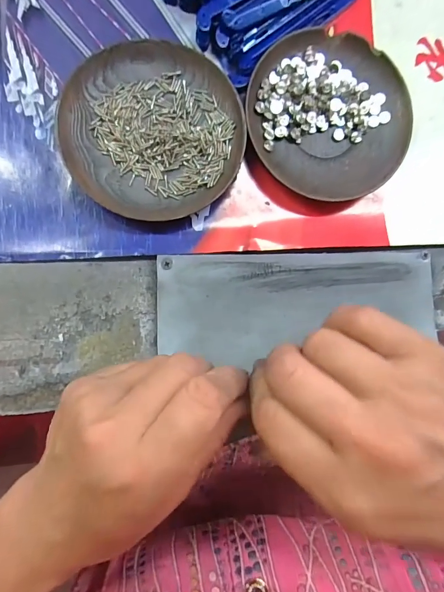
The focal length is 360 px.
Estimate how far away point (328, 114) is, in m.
0.241
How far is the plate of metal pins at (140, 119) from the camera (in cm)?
23.6
